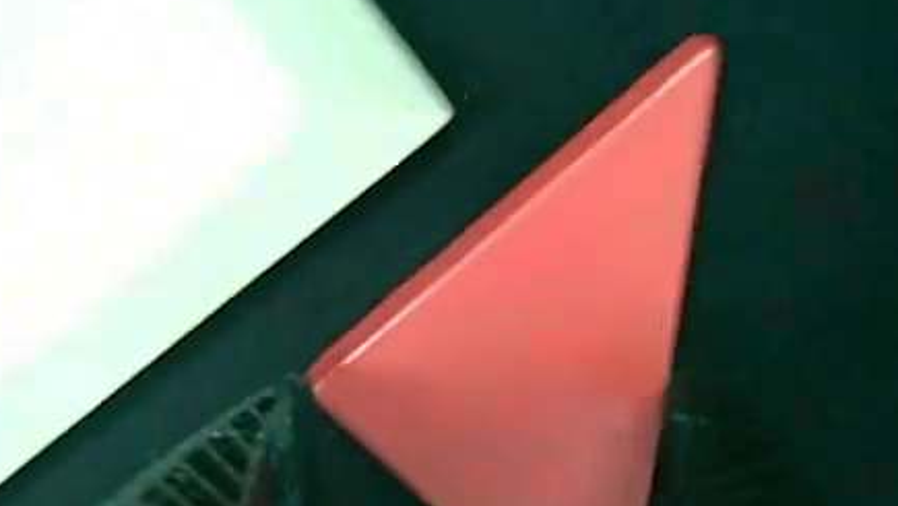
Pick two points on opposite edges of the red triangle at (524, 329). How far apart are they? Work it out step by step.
Actual size ≈ 4.2 cm
Opposite edges: (380, 305), (671, 354)
Apparent size = √((671 − 380)² + (354 − 305)²) = 295 px
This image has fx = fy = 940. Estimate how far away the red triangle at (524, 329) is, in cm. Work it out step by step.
Depth = focal length × actual size / apparent size = 940 × 4.2 / 295 = 13.4 cm
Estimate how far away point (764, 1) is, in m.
0.123
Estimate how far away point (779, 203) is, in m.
0.132
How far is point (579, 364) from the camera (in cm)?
13.3
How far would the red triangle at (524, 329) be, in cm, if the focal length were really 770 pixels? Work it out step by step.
Depth = focal length × actual size / apparent size = 770 × 4.2 / 295 = 11.0 cm
